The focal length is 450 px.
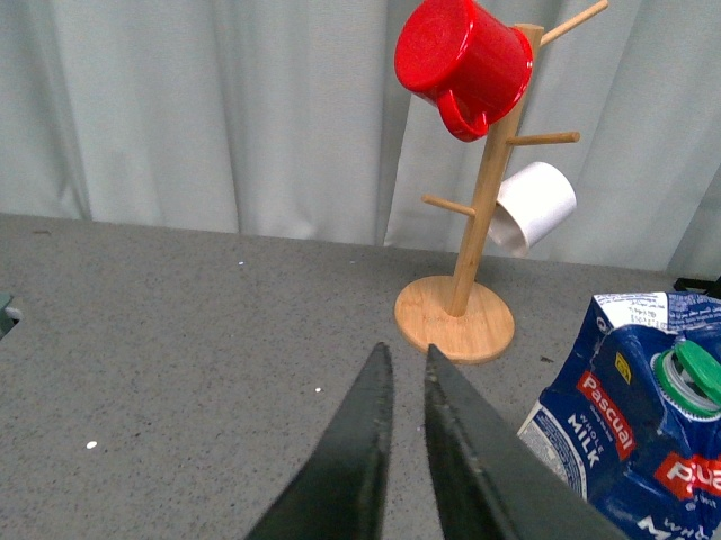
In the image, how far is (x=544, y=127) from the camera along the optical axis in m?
0.494

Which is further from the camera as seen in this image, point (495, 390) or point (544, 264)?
point (544, 264)

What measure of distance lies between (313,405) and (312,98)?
1.085 feet

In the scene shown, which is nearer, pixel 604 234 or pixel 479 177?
pixel 479 177

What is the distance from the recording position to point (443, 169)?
0.526m

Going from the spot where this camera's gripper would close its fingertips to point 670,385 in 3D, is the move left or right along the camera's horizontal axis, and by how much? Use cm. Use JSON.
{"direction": "right", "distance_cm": 12.4}

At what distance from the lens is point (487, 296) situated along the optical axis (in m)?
0.521

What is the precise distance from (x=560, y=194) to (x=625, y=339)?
240mm

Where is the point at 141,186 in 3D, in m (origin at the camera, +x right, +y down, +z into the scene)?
(-0.283, -0.118, 0.579)

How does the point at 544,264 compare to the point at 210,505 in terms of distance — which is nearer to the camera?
the point at 210,505

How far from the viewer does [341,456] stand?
0.066 meters

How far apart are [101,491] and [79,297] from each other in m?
0.243

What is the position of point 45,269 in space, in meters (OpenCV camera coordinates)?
(-0.370, -0.009, 0.525)

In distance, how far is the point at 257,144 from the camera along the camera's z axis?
1.793 ft

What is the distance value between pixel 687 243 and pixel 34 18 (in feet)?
2.764

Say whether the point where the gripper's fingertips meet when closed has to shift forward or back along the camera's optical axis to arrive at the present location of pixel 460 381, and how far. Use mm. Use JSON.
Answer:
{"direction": "back", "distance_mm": 17}

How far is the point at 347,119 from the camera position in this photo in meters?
0.511

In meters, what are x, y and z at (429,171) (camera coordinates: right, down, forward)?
(0.082, -0.124, 0.528)

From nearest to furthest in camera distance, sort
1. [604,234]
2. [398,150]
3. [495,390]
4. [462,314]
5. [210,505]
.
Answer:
1. [210,505]
2. [495,390]
3. [462,314]
4. [398,150]
5. [604,234]

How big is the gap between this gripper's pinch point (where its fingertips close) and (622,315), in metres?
0.158

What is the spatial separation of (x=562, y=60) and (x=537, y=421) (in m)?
0.363

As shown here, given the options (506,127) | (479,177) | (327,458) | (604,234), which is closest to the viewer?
(327,458)

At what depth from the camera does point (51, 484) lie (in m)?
0.327

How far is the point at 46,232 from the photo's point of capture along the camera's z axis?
58.6 cm

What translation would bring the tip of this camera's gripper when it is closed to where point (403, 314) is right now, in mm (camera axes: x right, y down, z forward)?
(37, 21, 385)

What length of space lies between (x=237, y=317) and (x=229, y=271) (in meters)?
0.085

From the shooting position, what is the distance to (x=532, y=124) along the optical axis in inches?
19.35
